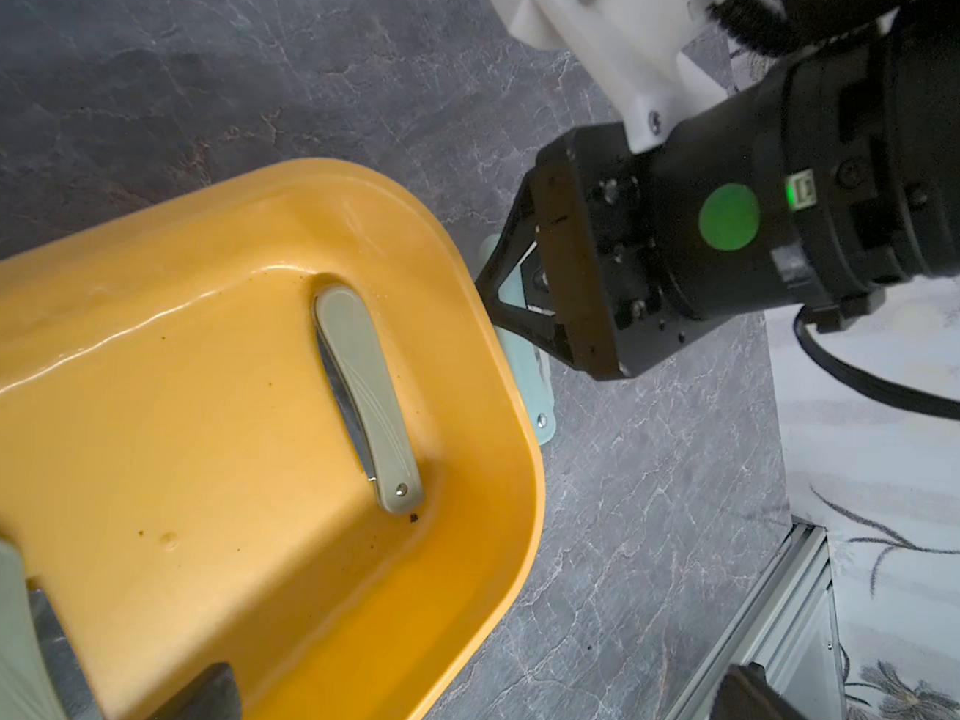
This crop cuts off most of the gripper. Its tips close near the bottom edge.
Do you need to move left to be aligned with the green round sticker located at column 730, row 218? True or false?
False.
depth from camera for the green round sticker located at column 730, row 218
124 mm.
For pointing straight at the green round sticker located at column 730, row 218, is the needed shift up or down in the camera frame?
Up.
